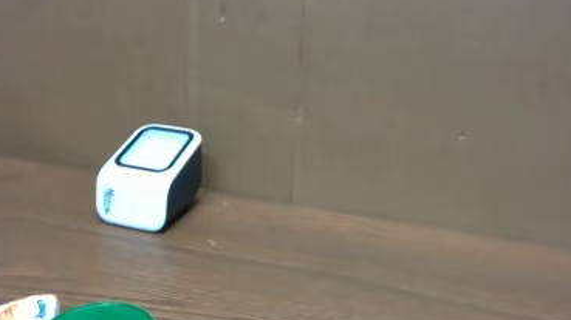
Locate the scanner and estimate the distance from the camera (mm). (149, 177), 546mm
